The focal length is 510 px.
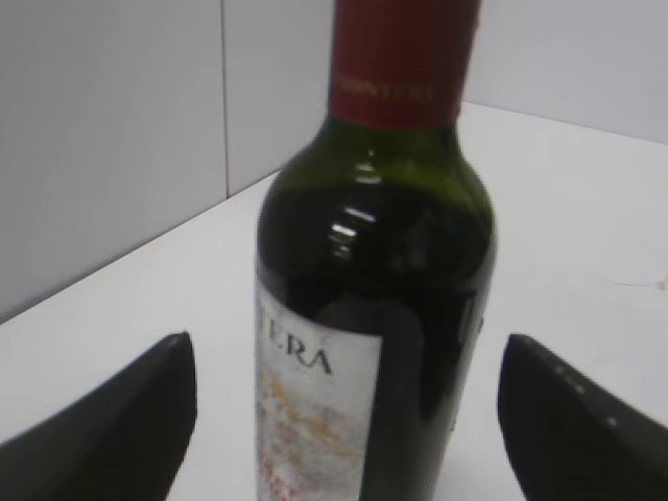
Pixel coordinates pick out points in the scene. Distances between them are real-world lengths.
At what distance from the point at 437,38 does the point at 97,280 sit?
29.2 cm

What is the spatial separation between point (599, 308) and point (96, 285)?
1.043ft

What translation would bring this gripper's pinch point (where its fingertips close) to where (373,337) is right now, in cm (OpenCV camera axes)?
(0.5, -1.1, -1.3)

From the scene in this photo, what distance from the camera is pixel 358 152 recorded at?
105 mm

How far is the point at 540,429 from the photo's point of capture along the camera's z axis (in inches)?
3.91

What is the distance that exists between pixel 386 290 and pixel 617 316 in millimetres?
283

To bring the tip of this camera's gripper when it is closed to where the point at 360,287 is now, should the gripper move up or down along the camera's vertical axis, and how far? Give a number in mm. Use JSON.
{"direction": "up", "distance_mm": 22}

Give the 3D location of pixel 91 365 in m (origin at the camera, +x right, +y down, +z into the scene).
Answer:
(-0.125, 0.066, 0.263)

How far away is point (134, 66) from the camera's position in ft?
1.012

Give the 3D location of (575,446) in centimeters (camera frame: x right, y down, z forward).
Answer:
(4.0, 3.5, 8.6)

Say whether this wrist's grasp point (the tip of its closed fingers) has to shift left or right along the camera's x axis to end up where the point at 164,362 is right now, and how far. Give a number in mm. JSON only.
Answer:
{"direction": "left", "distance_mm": 36}

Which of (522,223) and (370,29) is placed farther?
(522,223)

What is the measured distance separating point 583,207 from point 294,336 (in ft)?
1.353

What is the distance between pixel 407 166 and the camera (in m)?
0.104

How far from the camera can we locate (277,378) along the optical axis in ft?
0.407

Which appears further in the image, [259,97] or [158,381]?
[259,97]

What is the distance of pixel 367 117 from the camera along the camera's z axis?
10.1 centimetres

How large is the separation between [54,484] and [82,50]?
0.272m

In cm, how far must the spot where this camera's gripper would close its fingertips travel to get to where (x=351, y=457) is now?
2.3

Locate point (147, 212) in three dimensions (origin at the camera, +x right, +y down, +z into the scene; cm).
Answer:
(-13.2, -1.6, 35.8)

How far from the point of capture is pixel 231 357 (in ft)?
0.905

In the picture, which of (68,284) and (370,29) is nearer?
(370,29)

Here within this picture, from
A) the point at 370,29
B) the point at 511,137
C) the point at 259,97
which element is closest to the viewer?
the point at 370,29

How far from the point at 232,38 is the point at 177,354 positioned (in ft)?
1.030

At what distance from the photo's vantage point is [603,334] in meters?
0.311

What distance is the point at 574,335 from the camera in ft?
1.015

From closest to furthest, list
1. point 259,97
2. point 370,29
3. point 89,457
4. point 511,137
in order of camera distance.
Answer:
1. point 89,457
2. point 370,29
3. point 259,97
4. point 511,137
